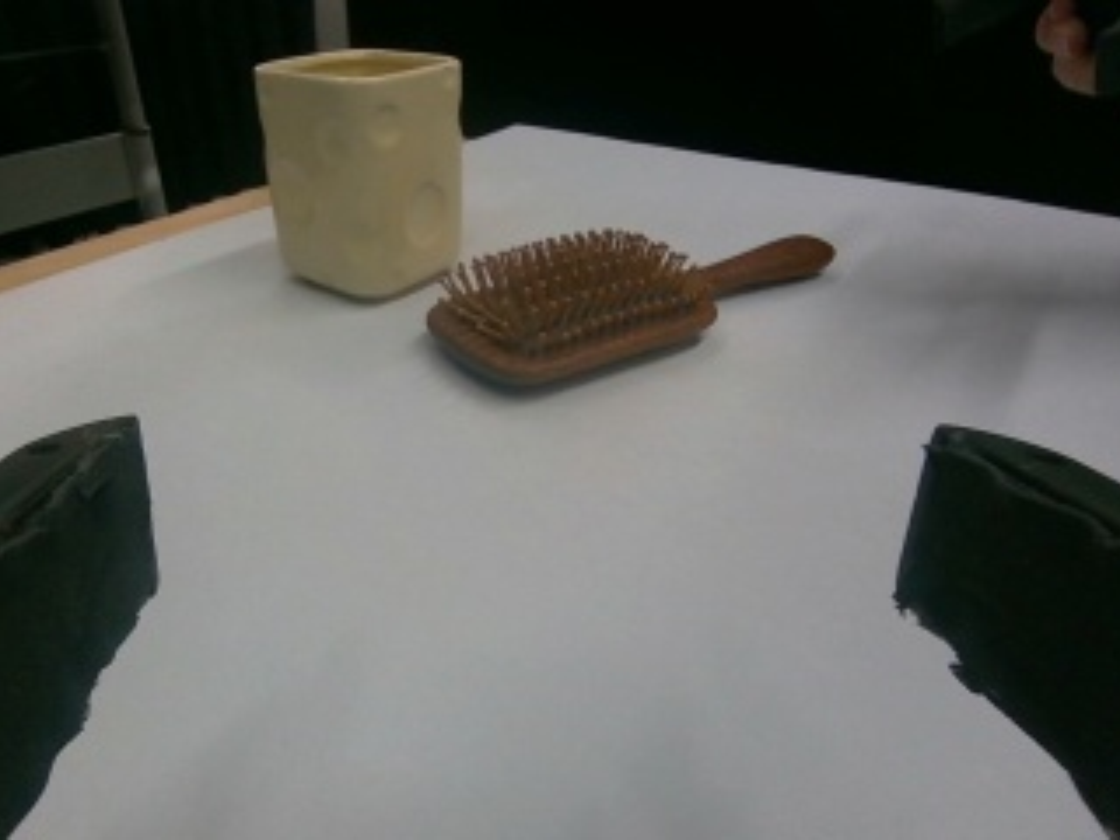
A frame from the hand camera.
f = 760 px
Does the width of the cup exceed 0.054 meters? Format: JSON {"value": true}
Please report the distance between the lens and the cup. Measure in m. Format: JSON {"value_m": 0.340}
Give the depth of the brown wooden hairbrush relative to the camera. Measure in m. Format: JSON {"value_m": 0.338}
